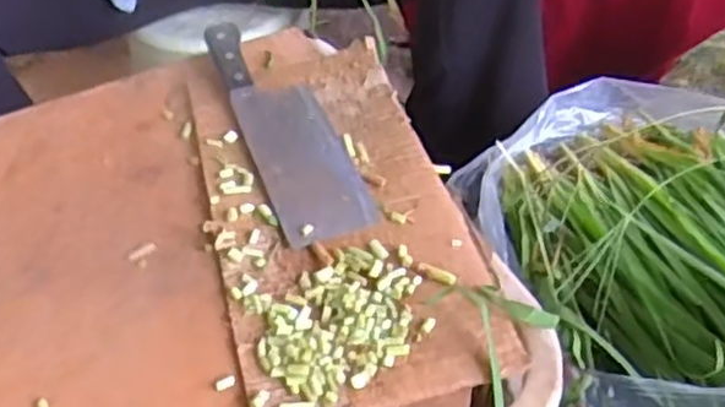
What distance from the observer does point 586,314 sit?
60.0cm

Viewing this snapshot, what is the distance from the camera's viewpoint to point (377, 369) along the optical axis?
19.91 inches

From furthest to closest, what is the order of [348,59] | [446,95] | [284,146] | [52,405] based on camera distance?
[446,95], [348,59], [284,146], [52,405]

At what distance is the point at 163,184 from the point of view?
0.645 m

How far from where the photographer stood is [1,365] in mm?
528

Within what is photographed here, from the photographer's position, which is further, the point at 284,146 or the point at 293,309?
the point at 284,146

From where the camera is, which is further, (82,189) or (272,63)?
(272,63)

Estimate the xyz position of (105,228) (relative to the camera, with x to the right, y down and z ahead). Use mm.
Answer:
(-192, 19, 616)

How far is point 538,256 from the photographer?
0.642m

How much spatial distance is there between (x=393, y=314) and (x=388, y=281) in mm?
27

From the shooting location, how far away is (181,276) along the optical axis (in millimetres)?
575

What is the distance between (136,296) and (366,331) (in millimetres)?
165

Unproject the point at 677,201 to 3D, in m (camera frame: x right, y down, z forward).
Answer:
(0.248, -0.001, 0.644)

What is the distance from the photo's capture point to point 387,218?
1.944 ft

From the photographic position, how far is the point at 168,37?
3.447ft

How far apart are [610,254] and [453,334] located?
16.3 cm

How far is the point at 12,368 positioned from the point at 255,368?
6.17 inches

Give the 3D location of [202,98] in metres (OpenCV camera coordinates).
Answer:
(-0.136, -0.089, 0.703)

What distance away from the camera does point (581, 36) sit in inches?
40.66

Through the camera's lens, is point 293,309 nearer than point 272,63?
Yes

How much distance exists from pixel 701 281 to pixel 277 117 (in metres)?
0.347

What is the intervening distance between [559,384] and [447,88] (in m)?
0.428

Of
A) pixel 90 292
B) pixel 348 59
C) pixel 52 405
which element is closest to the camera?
pixel 52 405
